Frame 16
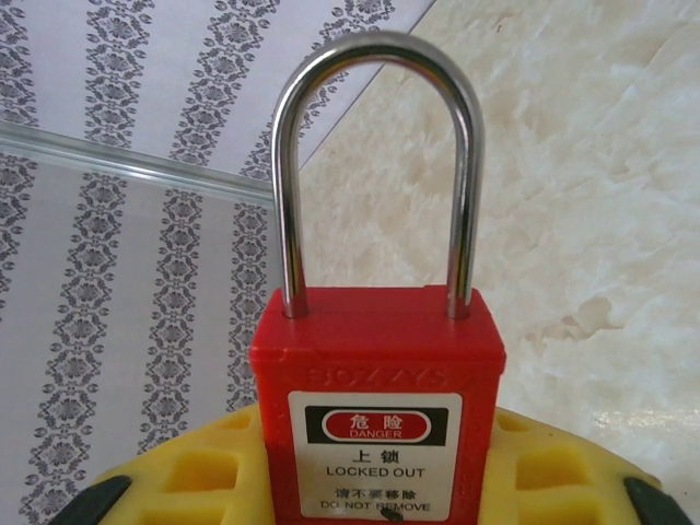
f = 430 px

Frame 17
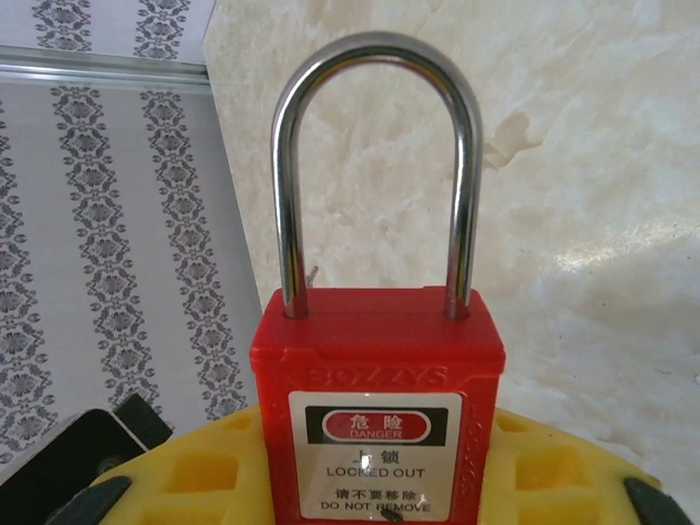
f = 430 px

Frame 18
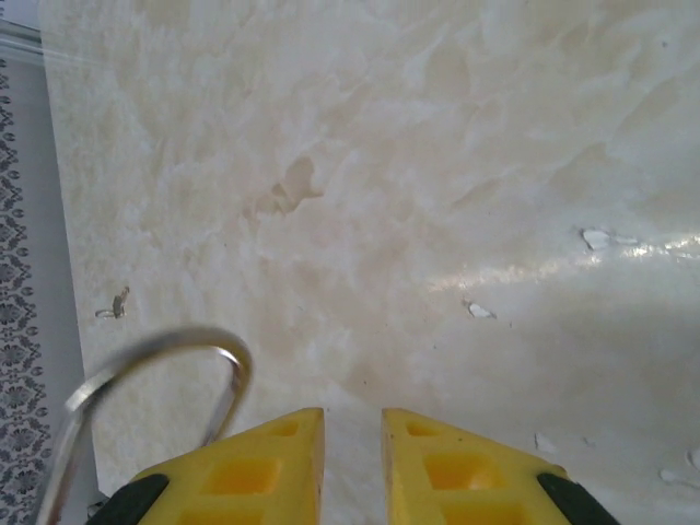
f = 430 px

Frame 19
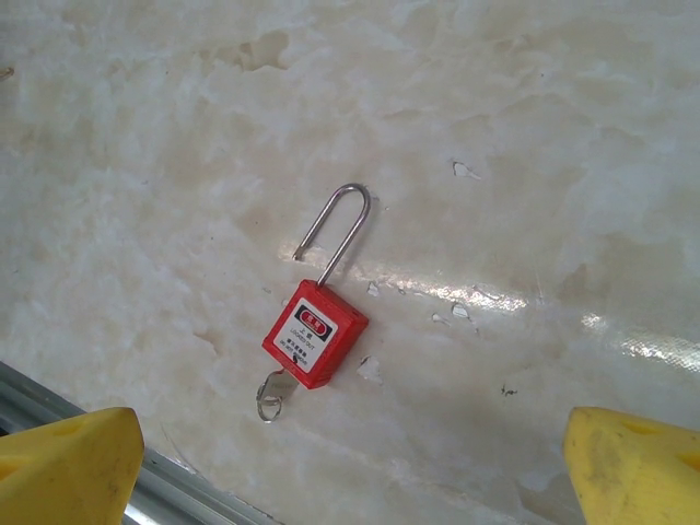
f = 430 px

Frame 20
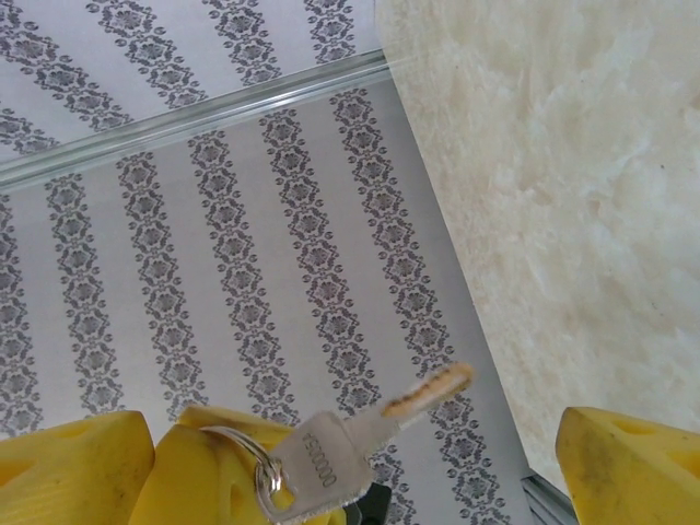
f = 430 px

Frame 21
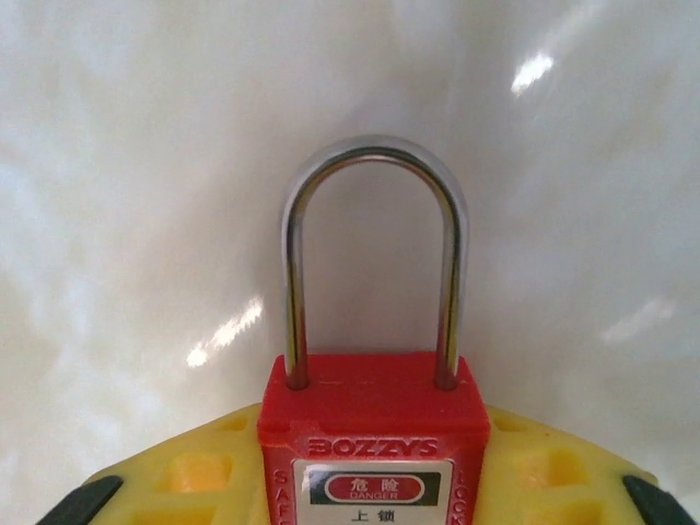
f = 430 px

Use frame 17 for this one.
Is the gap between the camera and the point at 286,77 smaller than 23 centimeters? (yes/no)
no

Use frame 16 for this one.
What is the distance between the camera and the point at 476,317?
approx. 7.4 centimeters

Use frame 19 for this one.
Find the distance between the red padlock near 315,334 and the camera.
approx. 22.4 centimeters

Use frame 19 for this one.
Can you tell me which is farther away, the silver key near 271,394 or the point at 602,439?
the silver key near 271,394

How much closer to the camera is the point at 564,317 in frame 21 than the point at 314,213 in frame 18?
15.5 centimeters

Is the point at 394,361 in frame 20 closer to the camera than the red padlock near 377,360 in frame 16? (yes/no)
no

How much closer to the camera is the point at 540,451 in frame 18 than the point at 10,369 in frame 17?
43.2 centimeters

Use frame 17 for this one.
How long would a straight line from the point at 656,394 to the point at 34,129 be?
approx. 84.0 centimeters

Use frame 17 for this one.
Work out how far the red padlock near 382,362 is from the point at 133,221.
approx. 75.0 centimeters

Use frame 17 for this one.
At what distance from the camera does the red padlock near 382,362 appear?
approx. 6.5 centimeters

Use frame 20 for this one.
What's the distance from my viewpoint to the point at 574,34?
approx. 23.3 centimeters

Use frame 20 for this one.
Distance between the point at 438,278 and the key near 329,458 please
approx. 62.7 centimeters

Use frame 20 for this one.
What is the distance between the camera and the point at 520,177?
approx. 35.2 centimeters

